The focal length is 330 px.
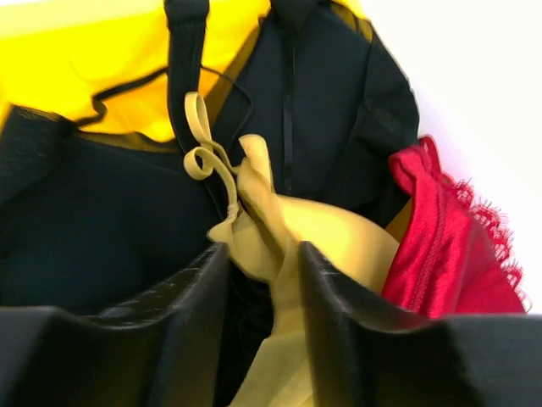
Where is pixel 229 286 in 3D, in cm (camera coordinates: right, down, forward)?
(-2.0, 4.0, 16.5)

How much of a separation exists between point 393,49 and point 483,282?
0.478 feet

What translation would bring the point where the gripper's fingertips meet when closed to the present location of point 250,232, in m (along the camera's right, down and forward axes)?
(-0.006, -0.008, 0.002)

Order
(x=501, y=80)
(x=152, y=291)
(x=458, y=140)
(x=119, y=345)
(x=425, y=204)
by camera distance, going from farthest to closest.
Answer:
(x=458, y=140)
(x=501, y=80)
(x=425, y=204)
(x=152, y=291)
(x=119, y=345)

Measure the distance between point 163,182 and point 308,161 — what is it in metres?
0.094

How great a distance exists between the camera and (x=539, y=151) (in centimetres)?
17.8

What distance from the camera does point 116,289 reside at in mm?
125

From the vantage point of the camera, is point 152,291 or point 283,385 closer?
point 152,291

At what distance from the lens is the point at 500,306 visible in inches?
6.82

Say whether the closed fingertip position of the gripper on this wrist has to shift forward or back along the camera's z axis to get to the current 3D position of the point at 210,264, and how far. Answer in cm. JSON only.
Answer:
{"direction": "back", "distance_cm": 3.5}

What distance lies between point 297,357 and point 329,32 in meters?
0.164

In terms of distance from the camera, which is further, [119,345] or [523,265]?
[523,265]

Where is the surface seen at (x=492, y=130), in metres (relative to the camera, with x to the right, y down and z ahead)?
(0.127, -0.044, 0.189)

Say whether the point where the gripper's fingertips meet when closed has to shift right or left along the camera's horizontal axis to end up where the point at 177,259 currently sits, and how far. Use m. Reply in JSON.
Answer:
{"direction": "left", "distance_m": 0.037}

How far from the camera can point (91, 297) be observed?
0.118 m

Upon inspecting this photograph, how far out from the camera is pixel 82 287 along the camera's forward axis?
0.115m

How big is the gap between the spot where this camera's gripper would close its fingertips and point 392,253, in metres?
0.062

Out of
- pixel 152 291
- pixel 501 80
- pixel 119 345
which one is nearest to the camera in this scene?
pixel 119 345

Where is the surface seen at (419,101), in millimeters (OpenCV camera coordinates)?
(95, -67, 210)

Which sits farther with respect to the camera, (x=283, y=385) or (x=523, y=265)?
(x=523, y=265)

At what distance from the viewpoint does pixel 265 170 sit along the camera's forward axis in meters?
0.146

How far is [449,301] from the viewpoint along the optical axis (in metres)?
0.127

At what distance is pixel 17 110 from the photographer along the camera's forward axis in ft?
0.293

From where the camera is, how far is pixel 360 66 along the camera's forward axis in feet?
0.606

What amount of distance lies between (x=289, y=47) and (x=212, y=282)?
0.133 meters

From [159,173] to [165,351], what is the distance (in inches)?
3.59

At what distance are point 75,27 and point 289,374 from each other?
0.166 metres
